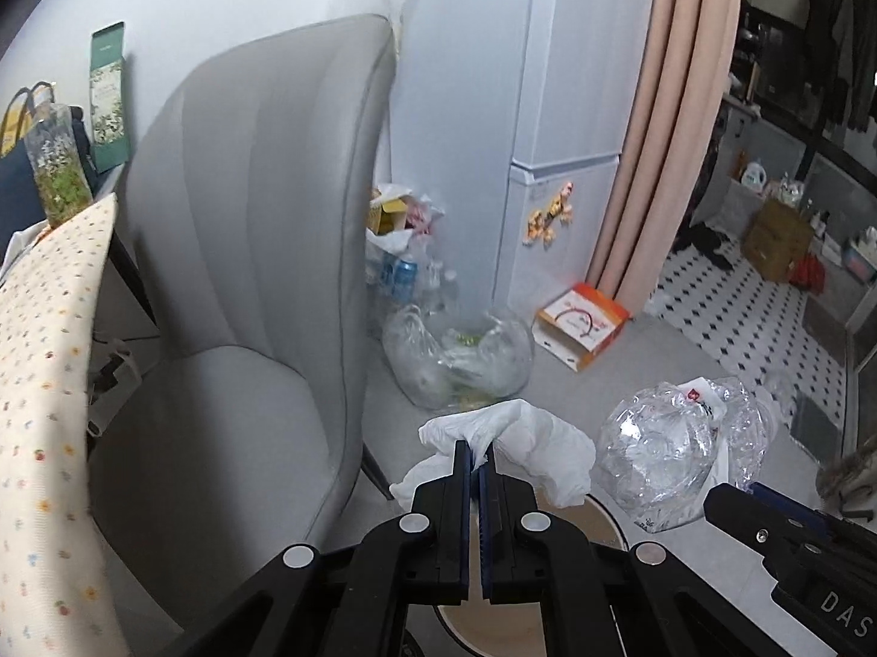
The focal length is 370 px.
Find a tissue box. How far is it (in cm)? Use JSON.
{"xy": [575, 328], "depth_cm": 109.0}
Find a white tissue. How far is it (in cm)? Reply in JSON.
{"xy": [555, 451], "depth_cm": 13.2}
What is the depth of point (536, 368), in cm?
111.4
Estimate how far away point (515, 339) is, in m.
0.83
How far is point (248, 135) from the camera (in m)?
0.34
